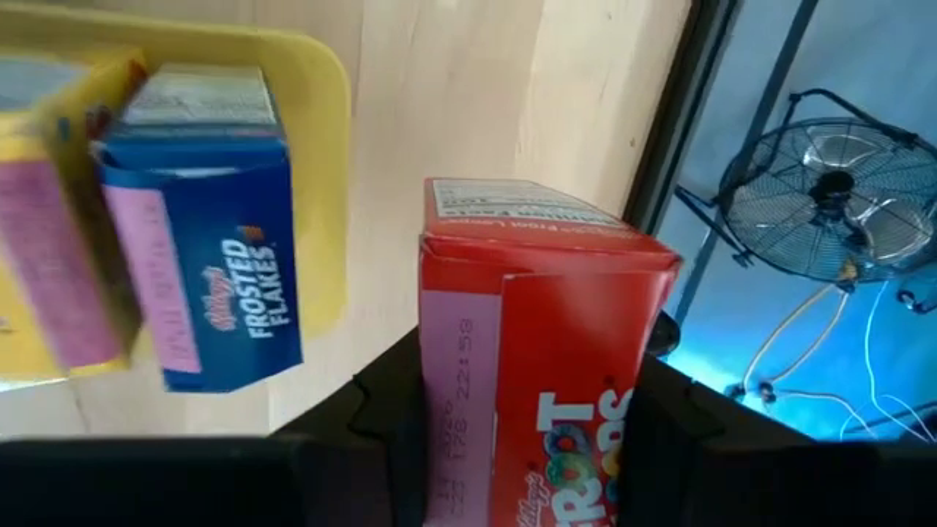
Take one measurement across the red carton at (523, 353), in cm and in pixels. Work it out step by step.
Real size ~ 3.4 cm
Opposite edges: (422, 353), (641, 353)
Size in pixels = 641 - 422 = 219 px
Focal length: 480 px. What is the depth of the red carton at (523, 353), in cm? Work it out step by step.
Distance = focal length * real size / size in pixels = 480 * 3.4 / 219 = 7.5 cm
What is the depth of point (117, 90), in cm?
15.3
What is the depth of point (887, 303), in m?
2.595
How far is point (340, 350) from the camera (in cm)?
30.9
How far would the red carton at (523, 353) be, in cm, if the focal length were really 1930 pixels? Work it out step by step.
Distance = focal length * real size / size in pixels = 1930 * 3.4 / 219 = 30.0 cm
